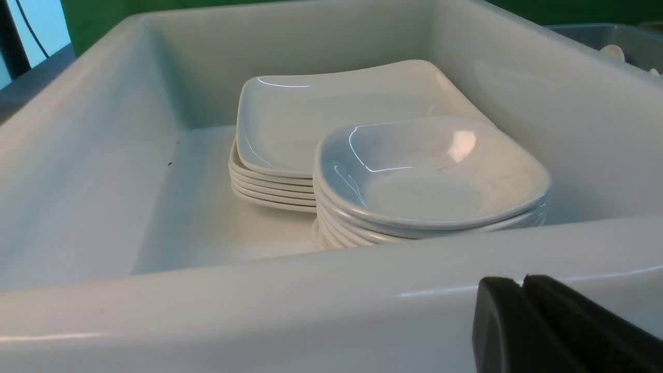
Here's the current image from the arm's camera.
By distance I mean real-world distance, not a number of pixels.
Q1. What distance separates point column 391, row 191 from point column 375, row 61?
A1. Roughly 14.2 in.

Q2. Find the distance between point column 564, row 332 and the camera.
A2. Roughly 3.6 in.

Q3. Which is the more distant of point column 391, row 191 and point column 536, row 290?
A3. Point column 391, row 191.

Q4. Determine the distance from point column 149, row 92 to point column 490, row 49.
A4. Roughly 14.1 in.

